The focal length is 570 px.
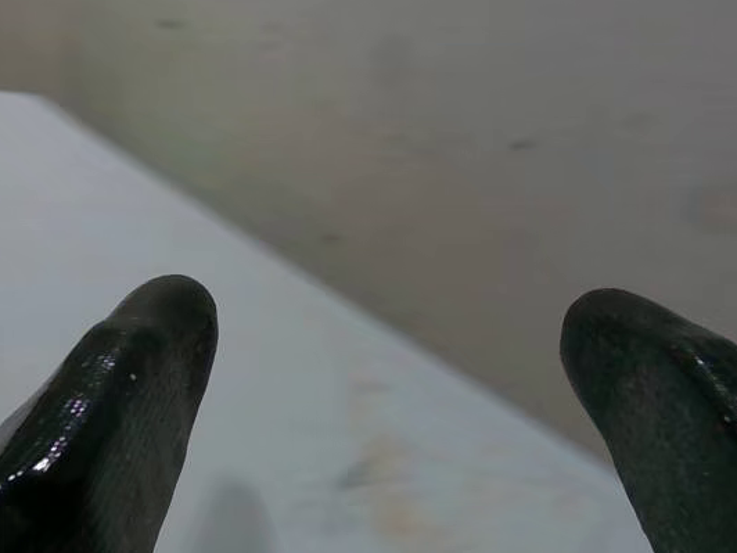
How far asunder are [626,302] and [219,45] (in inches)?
30.97

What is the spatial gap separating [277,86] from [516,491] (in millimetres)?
641

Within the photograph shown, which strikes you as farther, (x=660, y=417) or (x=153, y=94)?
(x=153, y=94)

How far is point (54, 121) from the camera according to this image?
717mm

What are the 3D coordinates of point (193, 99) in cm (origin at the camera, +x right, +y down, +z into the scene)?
(-25.0, -25.4, 78.9)

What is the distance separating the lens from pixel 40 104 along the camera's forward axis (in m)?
0.709

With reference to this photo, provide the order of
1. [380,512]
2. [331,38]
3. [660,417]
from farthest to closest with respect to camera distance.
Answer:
[331,38], [380,512], [660,417]

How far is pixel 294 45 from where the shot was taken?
0.745 metres

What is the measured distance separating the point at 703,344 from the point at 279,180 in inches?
28.84

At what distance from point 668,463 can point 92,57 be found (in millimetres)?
1025

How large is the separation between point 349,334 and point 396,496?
0.126 m

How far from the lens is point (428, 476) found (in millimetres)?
253

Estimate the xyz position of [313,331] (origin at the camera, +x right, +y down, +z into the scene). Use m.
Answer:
(-0.033, 0.033, 0.341)

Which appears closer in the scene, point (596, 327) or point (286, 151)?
point (596, 327)

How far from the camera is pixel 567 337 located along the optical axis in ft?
0.335

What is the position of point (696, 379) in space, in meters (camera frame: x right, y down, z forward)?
(0.041, 0.013, 0.071)

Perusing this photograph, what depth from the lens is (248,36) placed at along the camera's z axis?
751 millimetres

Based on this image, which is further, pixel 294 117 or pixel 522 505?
pixel 294 117

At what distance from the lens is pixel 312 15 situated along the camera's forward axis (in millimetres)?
736

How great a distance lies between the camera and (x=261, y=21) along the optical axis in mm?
746

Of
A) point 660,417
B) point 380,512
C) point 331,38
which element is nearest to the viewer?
point 660,417

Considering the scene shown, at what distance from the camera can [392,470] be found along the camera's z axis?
0.251 meters

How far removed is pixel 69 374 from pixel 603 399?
7.7 centimetres
